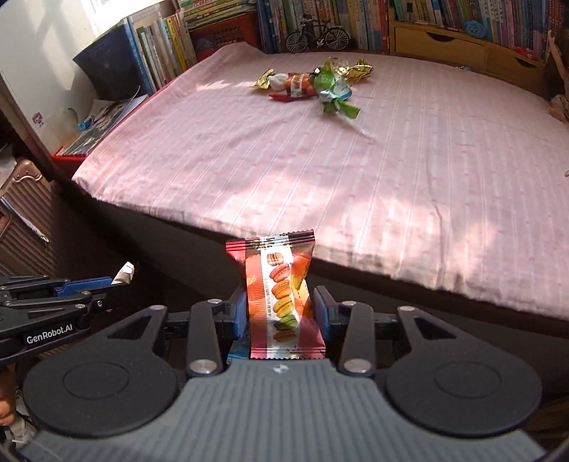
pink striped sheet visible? yes
